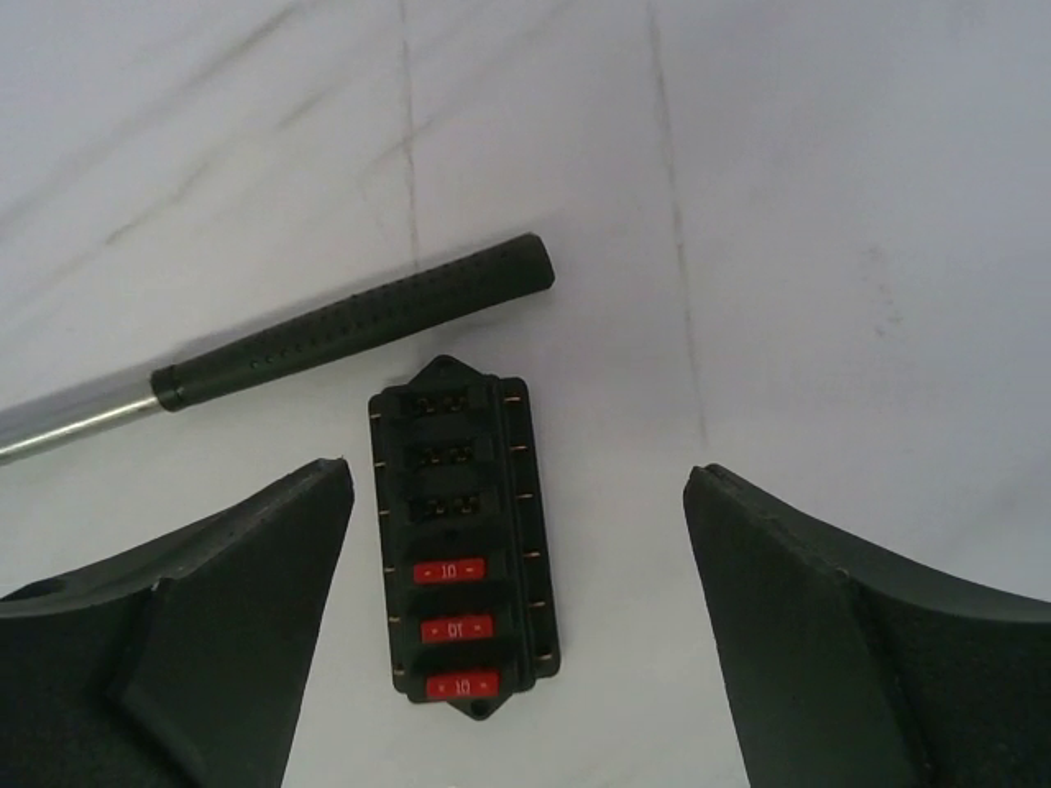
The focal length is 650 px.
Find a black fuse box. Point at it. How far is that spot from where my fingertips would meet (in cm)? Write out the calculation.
Where the fingertips would meet: at (505, 476), depth ≈ 14.9 cm
Black fuse box: at (472, 627), depth ≈ 19.3 cm
Ahead = object depth - fingertip depth = 19.3 - 14.9 = 4.4 cm
Right of the fingertips ≈ -1.2 cm
Down from the fingertips ≈ 5.1 cm
Total distance = sqrt(ahead^2 + right^2 + down^2) = sqrt(4.4^2 + (-1.2)^2 + 5.1^2) = 6.8 cm
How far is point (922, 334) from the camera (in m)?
0.209
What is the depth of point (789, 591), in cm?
9.6
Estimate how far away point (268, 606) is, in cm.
10.4
